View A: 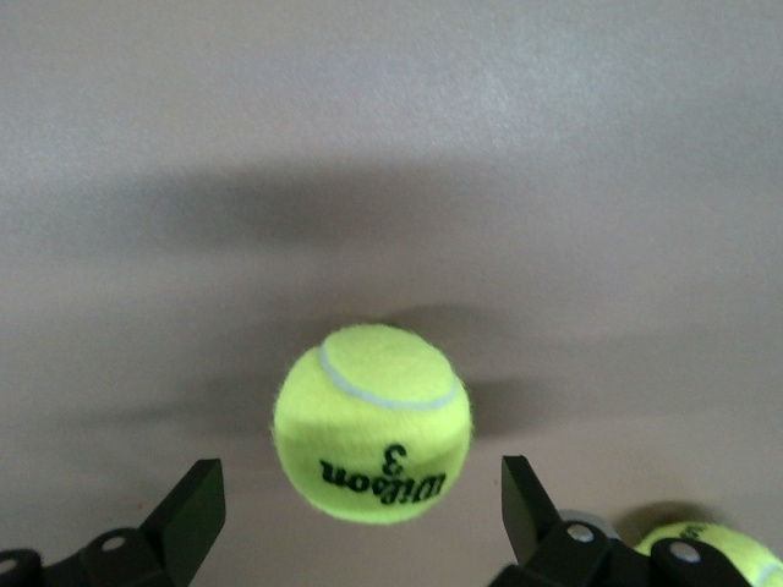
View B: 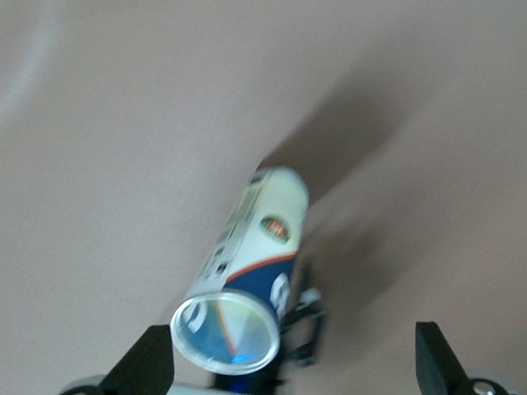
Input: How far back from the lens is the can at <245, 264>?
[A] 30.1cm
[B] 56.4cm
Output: A
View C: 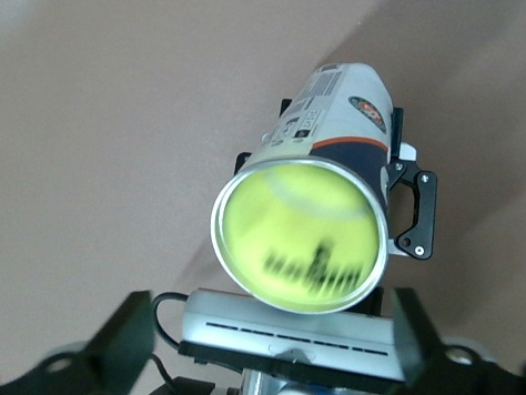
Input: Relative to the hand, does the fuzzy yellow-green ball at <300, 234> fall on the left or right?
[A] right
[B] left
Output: A
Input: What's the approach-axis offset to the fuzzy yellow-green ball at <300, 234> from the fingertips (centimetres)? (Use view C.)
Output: 2.8cm
